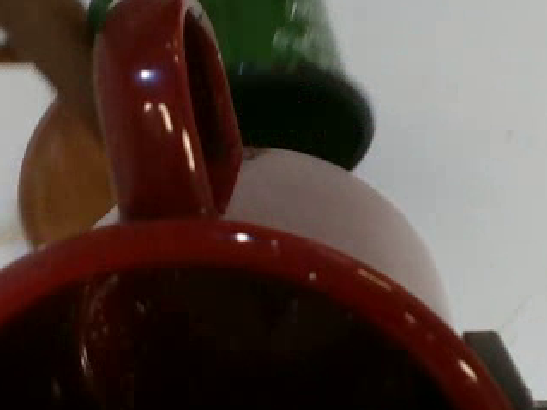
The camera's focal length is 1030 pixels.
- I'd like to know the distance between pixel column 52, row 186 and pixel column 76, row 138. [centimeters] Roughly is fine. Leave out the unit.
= 3
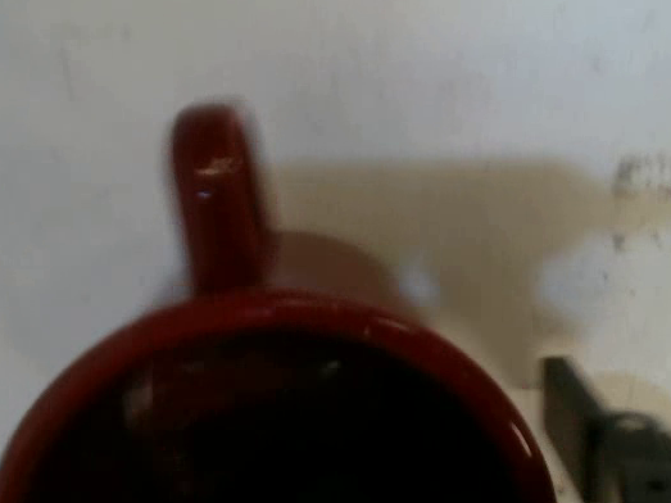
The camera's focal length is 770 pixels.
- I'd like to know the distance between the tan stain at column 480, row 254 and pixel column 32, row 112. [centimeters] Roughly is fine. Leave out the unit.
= 13
